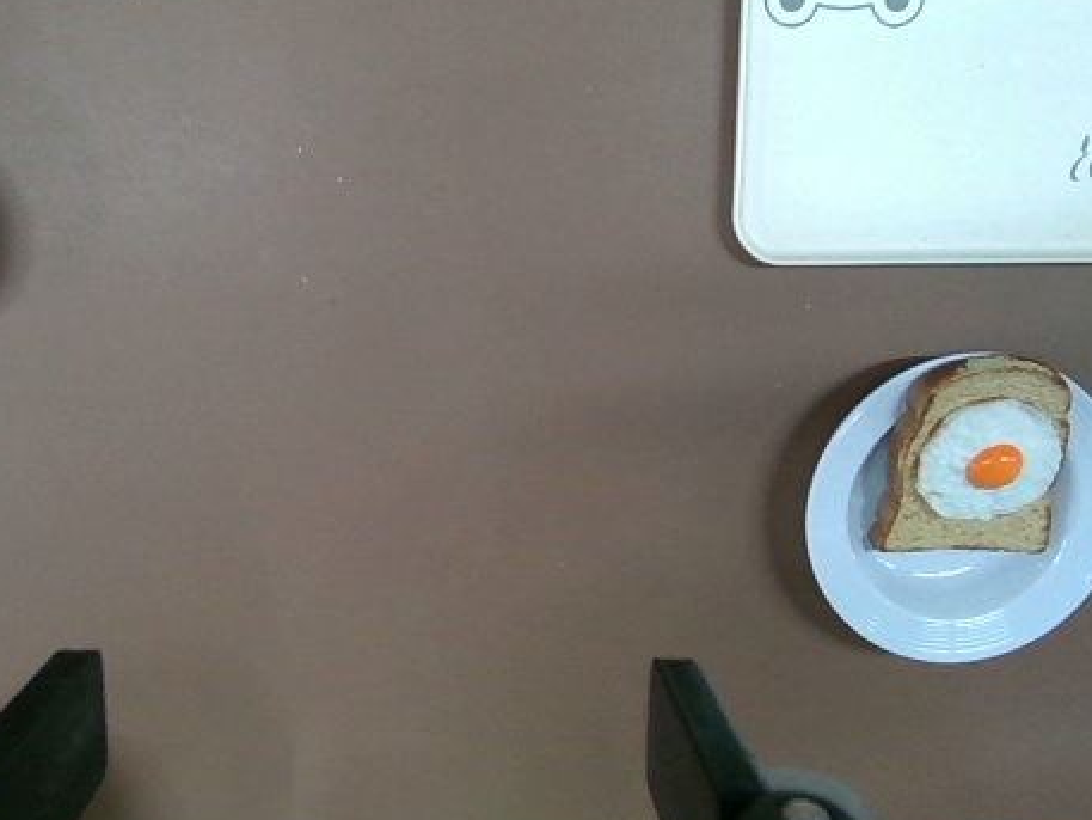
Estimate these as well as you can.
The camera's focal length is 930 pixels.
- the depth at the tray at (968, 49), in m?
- 0.606 metres or so.
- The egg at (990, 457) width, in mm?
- Best guess: 92 millimetres.
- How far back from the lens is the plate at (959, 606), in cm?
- The camera is 64.8 centimetres from the plate at (959, 606).
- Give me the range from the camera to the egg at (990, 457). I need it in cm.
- I'd estimate 59.9 centimetres.
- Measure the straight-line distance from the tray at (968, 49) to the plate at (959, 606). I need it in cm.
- Straight line: 38.1 centimetres.
